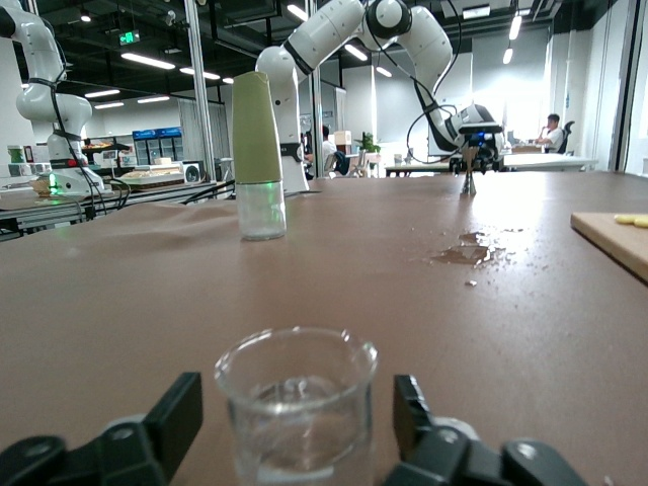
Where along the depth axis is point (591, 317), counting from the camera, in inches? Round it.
The z-distance from the camera to point (591, 317) is 11 in.
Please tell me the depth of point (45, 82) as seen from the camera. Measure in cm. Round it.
In this image, the depth of point (45, 82) is roughly 142 cm.
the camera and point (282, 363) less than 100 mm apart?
No.
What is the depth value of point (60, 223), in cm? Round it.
In camera coordinates, point (60, 223) has a depth of 137 cm.
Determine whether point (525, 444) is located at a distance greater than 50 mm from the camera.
Yes.
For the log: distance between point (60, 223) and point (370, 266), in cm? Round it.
The 3D distance between point (60, 223) and point (370, 266) comes to 137 cm.
